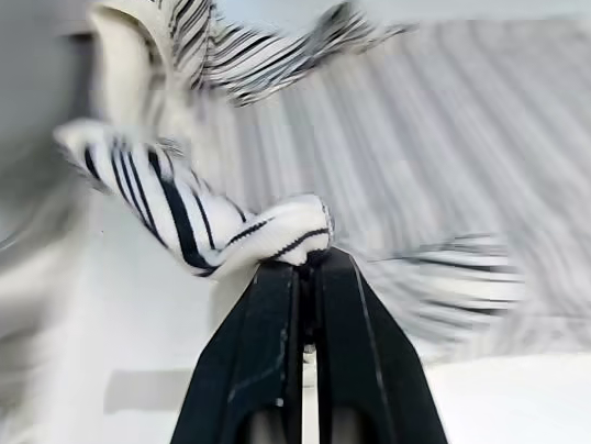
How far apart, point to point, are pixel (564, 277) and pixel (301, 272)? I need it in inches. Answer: around 8.3 inches
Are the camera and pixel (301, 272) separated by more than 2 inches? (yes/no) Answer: yes
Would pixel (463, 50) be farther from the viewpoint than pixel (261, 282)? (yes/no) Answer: yes
